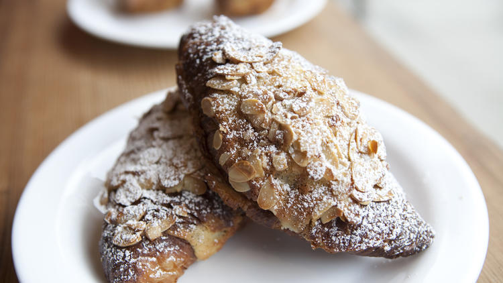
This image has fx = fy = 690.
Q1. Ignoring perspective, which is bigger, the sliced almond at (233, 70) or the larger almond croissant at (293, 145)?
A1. The larger almond croissant.

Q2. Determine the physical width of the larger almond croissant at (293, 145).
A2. ~74 mm.

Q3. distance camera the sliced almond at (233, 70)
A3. ~317 mm.

